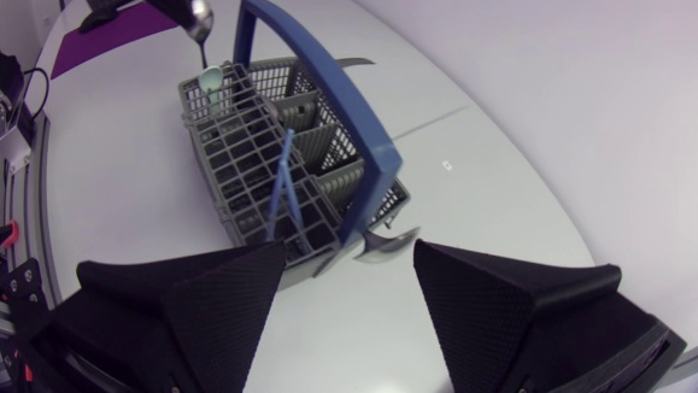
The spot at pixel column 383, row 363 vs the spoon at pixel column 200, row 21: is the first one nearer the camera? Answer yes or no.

No.

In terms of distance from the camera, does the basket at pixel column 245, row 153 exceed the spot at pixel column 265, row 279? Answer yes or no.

Yes.

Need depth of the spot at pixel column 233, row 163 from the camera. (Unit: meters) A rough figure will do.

Approximately 0.20 m.

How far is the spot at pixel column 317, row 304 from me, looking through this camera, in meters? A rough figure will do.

Approximately 0.29 m.

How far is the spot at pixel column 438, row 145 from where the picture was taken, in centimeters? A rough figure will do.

Approximately 48 cm.

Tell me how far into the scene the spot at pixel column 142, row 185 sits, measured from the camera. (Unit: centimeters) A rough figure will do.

Approximately 28 cm.

